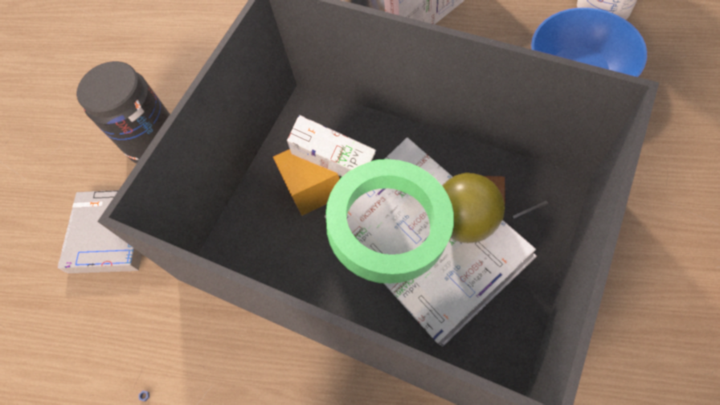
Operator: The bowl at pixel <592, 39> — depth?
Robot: 0.677 meters
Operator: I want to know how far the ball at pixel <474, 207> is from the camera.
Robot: 0.468 meters
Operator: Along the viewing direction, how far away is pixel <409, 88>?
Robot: 0.604 meters
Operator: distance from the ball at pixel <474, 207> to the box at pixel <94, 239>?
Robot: 0.438 meters
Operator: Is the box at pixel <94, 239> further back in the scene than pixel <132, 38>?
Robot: no
